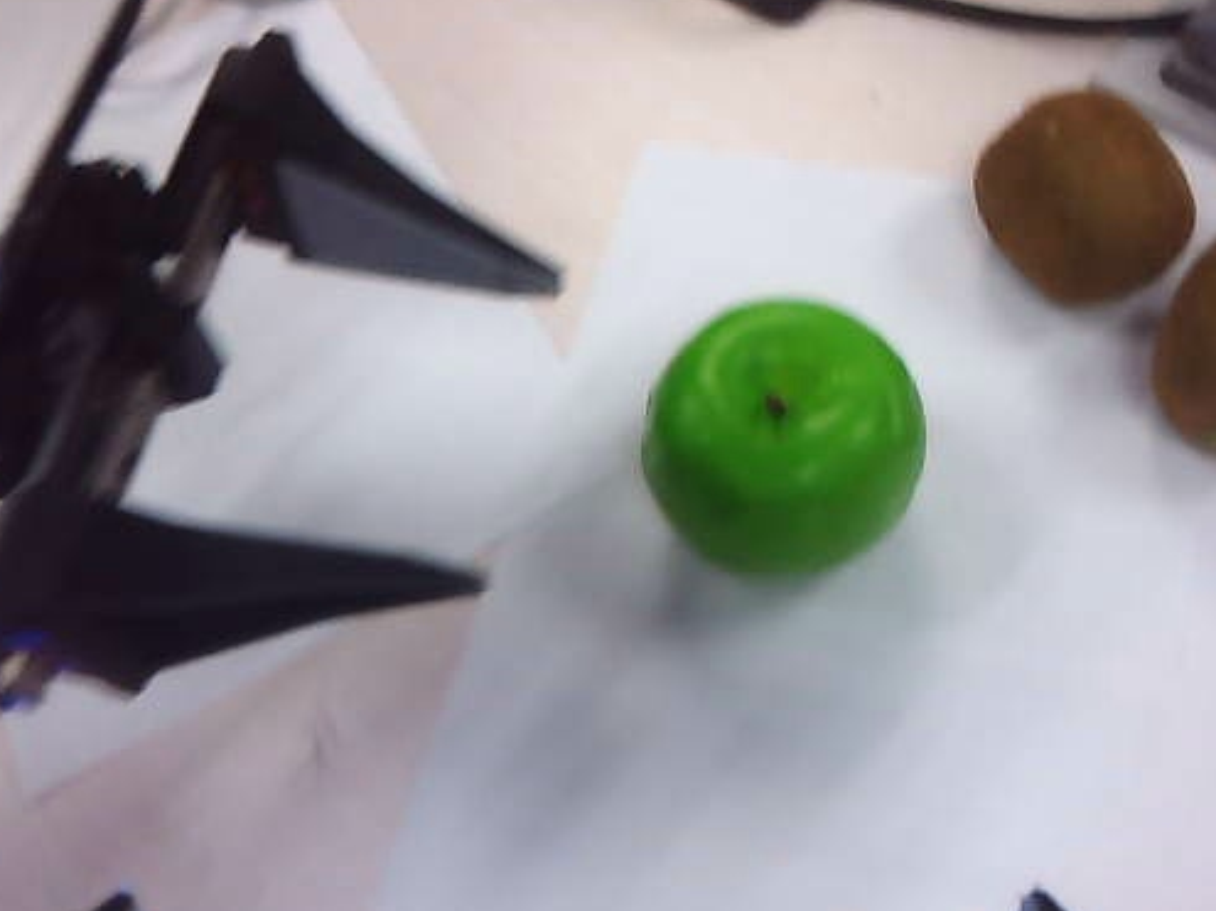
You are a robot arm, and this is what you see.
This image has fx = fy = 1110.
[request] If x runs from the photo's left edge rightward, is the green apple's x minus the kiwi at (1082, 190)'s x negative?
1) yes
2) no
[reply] 1
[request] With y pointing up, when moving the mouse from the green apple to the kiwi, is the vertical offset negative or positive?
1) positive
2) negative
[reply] 1
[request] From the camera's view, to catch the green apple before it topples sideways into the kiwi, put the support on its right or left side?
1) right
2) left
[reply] 1
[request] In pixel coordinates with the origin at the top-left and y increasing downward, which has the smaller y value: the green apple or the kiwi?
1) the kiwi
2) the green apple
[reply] 1
